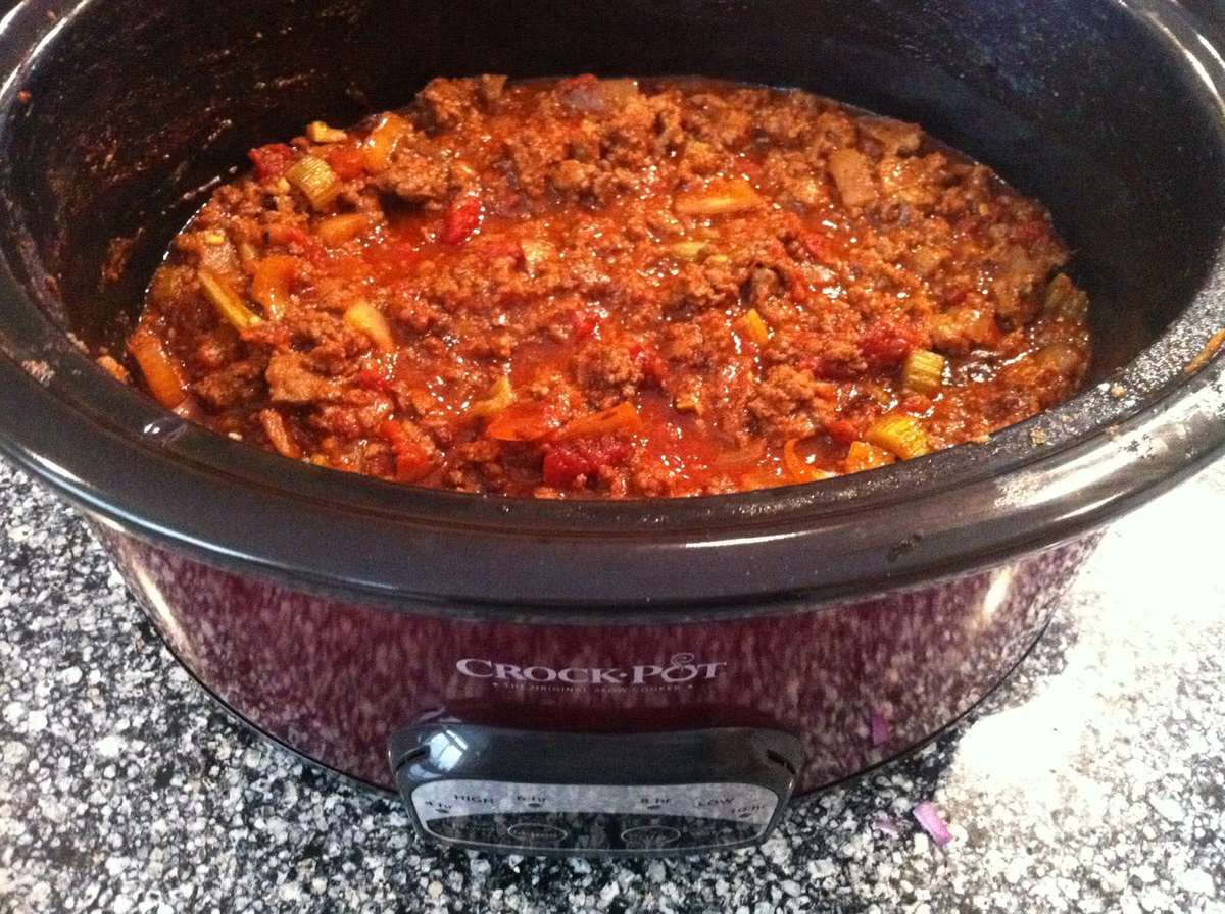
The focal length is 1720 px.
Question: Need depth of the diced tomato at 581,459 from the camera.
Answer: 0.47 m

